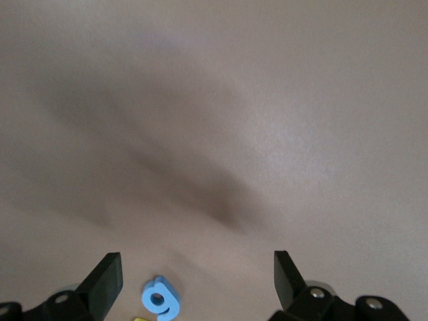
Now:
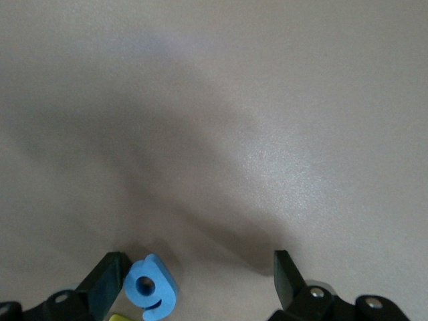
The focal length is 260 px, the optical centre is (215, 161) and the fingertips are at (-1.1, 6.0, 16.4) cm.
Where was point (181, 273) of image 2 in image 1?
[182, 288]
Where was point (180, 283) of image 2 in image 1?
[183, 295]
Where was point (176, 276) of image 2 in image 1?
[179, 290]
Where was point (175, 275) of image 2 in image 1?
[178, 289]
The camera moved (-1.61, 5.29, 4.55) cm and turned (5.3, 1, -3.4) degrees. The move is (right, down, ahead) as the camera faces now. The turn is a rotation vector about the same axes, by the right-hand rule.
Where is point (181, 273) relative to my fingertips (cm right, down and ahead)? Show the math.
In image 1: (182, 288)
Lens distortion: small
Corrected for the turn = (182, 288) rotated by (-5.3, -1, 3.4) degrees = (167, 317)
Shift in y = 317 - 273 = 44 px
Pixels from centre = 317 - 161 = 156 px
Depth = (focal length * move down - pixels from centre * move ahead) / shift = (260 * 5.29 - 156 * 4.55) / 44 = (1375.4 - 709.8) / 44 = 665.6 / 44 = 15.1 cm
Right of the camera = (x - centre x) * depth / focal length = (181 - 215) * 15.1 / 260 = -2.0 cm
Down from the camera = (y - centre y) * depth / focal length = (273 - 161) * 15.1 / 260 = 6.5 cm
From the fingertips = (right, down, depth) - fingertips = (-2.0, 6.5, 15.1) - (-1.1, 6.0, 16.4) = (-0.9, 0.5, -1.3) cm
Between the fingers? yes
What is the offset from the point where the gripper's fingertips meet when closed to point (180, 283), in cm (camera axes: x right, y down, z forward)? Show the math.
In image 1: (183, 295)
Lens distortion: small
Corrected for the turn = (183, 295) rotated by (-5.3, -1, 3.4) degrees = (167, 325)
Shift in y = 325 - 283 = 42 px
Pixels from centre = 325 - 161 = 164 px
Depth = (focal length * move down - pixels from centre * move ahead) / shift = (260 * 5.29 - 164 * 4.55) / 42 = (1375.4 - 746.2) / 42 = 629.2 / 42 = 15.0 cm
Right of the camera = (x - centre x) * depth / focal length = (180 - 215) * 15.0 / 260 = -2.0 cm
Down from the camera = (y - centre y) * depth / focal length = (283 - 161) * 15.0 / 260 = 7.0 cm
From the fingertips = (right, down, depth) - fingertips = (-2.0, 7.0, 15.0) - (-1.1, 6.0, 16.4) = (-0.9, 1.0, -1.4) cm
Between the fingers? maybe
